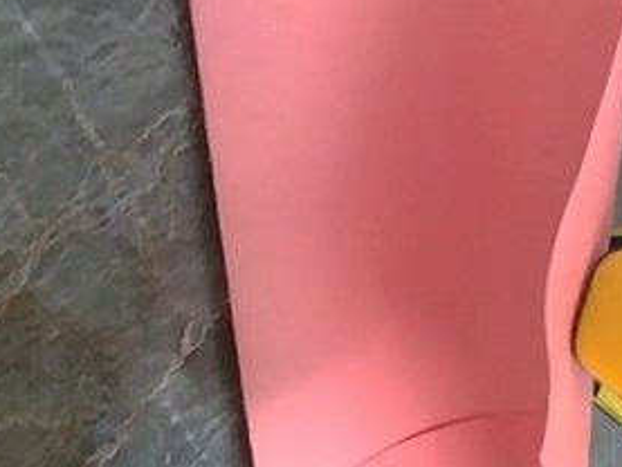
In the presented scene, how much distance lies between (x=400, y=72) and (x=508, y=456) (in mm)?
63

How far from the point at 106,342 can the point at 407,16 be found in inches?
2.14

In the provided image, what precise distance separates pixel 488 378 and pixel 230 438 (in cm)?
4.2

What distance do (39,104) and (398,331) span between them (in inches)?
2.25

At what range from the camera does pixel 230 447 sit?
0.11 metres

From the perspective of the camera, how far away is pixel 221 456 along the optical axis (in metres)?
0.11

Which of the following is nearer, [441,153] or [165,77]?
[165,77]

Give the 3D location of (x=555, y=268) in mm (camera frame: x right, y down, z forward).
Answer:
(32, 4, 111)

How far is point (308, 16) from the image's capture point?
10.5 centimetres

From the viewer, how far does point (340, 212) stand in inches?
4.44

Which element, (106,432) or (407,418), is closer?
(106,432)

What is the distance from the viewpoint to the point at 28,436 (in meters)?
0.09

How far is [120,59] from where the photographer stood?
93 mm

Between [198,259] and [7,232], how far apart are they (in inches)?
0.90

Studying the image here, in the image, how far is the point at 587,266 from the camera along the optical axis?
0.11 metres

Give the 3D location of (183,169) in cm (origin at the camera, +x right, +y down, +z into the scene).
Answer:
(-1.4, -0.7, 10.0)

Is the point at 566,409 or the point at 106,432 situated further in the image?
the point at 566,409

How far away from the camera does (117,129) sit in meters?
0.09

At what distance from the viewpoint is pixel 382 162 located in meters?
0.12

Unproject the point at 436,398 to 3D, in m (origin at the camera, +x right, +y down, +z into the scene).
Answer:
(0.019, 0.024, 0.128)
